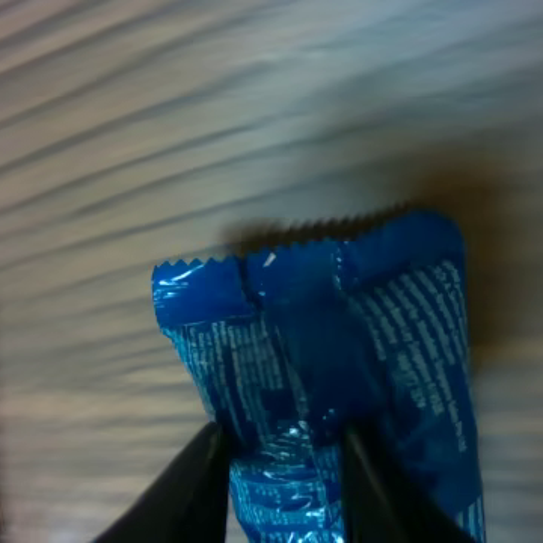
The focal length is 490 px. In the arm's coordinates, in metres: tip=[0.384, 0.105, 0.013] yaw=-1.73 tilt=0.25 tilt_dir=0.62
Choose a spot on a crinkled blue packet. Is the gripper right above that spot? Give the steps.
Crinkled blue packet: at (314, 329)
Going straight down, the gripper lands at: (283, 448)
Error right in the image ≈ 0.004 m
Error up in the image ≈ 0.023 m
Image right, in the arm's axes = (cos(yaw), sin(yaw)) = (cos(-1.73), sin(-1.73)) = (-0.159, -0.987)
Image up, in the arm's axes = (-sin(yaw), cos(yaw)) = (0.987, -0.159)
Move = error right * image right + error up * image up = 0.004 * (-0.159, -0.987) + 0.023 * (0.987, -0.159) = (0.022, -0.008) m
Goal = tip + move = (0.384, 0.105) + (0.022, -0.008) = (0.406, 0.097) m
Length of the move = sqrt(0.022^2 + (-0.008)^2) = 0.023 m
Lined up (within 0.02 m)? 0.023 >= 0.02, so no
